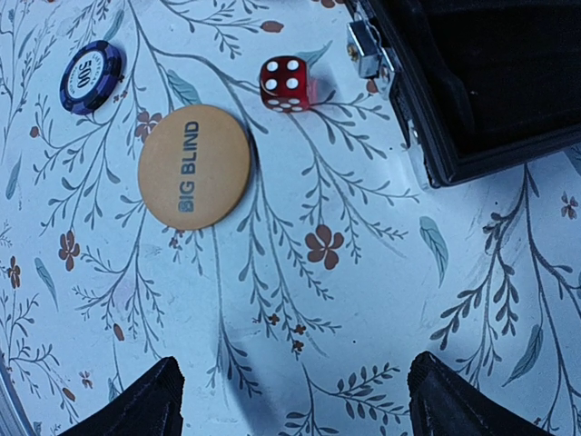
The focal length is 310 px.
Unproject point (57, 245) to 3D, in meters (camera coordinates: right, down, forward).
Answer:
(-0.120, 0.015, 0.126)

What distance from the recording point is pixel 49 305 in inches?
5.01

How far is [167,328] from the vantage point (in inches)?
4.51

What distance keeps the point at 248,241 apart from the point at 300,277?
0.074ft

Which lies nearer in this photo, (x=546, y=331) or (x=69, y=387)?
(x=546, y=331)

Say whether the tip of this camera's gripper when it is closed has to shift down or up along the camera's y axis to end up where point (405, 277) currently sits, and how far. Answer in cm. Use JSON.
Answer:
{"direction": "up", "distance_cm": 3.1}

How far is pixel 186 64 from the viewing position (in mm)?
117

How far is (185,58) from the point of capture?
0.384 feet

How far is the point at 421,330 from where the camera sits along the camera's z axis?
99 mm

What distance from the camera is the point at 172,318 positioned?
11.4 cm

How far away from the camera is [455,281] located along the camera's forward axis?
9.8 centimetres

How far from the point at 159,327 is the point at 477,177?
0.126 m

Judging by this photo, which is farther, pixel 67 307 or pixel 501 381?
pixel 67 307

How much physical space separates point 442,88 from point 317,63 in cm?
5.7

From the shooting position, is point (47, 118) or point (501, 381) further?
point (47, 118)

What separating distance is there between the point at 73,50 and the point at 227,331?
0.573ft

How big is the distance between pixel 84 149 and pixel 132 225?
50mm

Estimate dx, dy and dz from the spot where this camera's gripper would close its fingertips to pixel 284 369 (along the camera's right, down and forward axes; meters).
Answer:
(-0.004, 0.005, 0.013)

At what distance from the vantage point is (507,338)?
0.093 metres

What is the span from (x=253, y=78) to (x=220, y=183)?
0.043 m

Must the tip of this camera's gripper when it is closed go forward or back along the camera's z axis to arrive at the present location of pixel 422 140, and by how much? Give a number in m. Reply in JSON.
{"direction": "back", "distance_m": 0.017}

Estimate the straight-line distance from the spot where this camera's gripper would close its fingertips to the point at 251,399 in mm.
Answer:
31

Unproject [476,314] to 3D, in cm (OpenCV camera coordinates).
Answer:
(6.7, 3.6, 9.6)

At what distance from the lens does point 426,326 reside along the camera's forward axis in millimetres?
99

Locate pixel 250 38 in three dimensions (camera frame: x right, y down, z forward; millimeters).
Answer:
(-17, -73, 113)
